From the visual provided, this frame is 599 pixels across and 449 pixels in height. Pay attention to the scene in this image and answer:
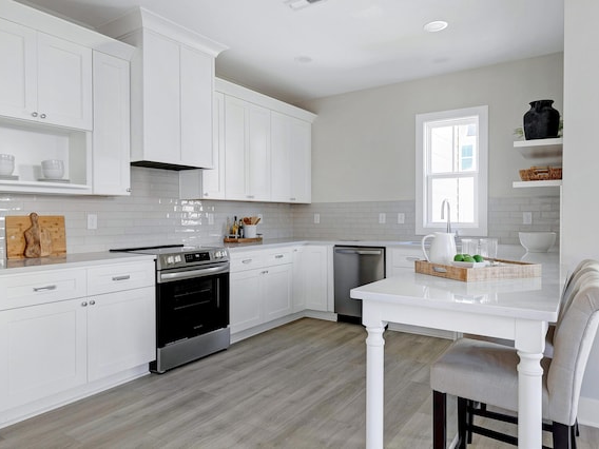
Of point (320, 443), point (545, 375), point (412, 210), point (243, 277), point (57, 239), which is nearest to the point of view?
point (545, 375)

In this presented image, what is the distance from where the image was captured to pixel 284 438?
2245mm

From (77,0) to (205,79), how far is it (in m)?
1.09

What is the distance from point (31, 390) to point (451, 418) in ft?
7.91

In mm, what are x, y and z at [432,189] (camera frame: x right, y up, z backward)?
(1471, 390, -4745)

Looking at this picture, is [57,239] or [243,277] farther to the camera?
[243,277]

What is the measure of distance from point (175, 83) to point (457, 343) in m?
2.84

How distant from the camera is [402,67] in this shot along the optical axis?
14.4ft

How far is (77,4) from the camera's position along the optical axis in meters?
3.02

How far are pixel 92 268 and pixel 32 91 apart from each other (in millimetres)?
1191

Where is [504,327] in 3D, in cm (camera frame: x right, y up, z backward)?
(68, -34, -143)

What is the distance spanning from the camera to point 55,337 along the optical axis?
252 centimetres

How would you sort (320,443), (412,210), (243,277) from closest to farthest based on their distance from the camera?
1. (320,443)
2. (243,277)
3. (412,210)

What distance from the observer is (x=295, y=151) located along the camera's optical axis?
5.25m

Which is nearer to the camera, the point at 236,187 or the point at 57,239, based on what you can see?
the point at 57,239

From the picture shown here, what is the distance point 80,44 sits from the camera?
2961 mm

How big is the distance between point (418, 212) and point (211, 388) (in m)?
2.94

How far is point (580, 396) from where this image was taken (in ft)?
8.01

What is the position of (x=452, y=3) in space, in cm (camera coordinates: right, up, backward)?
(110, 158, -308)

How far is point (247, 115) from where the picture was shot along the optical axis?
445 cm

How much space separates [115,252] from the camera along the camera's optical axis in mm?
3268

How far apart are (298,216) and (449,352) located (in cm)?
391

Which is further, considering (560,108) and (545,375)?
(560,108)
